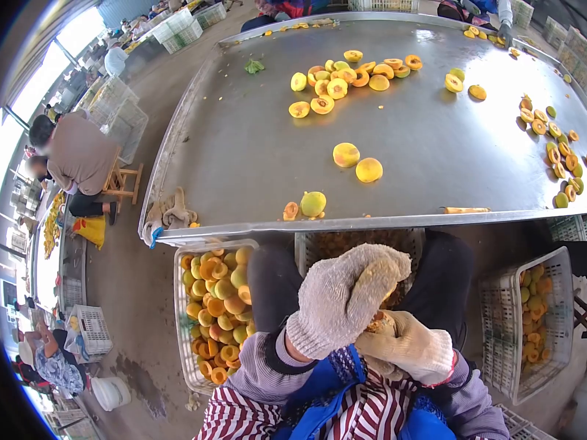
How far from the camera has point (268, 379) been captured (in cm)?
21.1

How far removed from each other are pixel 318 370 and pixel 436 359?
22.0cm

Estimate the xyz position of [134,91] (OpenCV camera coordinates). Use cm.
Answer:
(-234.2, -179.1, 219.5)

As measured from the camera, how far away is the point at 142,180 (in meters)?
1.383

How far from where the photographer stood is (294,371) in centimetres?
21.8

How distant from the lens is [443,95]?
0.510m

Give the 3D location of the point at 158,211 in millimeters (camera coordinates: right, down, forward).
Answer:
(-440, -28, 631)

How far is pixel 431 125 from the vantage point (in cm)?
49.4

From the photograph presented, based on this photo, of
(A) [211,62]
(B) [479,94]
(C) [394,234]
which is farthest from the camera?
(A) [211,62]

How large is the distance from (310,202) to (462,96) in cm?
61.5

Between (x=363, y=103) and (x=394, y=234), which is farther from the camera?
(x=394, y=234)

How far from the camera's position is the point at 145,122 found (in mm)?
1696

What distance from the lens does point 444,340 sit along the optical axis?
18.4 cm

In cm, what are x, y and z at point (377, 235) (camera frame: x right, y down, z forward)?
(32.3, 5.8, 82.3)

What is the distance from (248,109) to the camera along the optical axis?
0.686 m

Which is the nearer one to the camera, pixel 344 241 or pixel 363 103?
pixel 363 103

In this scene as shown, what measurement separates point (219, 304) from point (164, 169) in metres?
0.501

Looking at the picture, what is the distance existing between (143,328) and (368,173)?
1.496 meters

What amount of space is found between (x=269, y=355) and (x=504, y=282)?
0.791 meters

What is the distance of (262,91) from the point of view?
2.293 feet

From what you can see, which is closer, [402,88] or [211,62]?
[402,88]

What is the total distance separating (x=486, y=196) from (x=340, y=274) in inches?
19.57

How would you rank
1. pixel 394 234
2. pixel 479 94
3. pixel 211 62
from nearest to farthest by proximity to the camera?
1. pixel 479 94
2. pixel 394 234
3. pixel 211 62
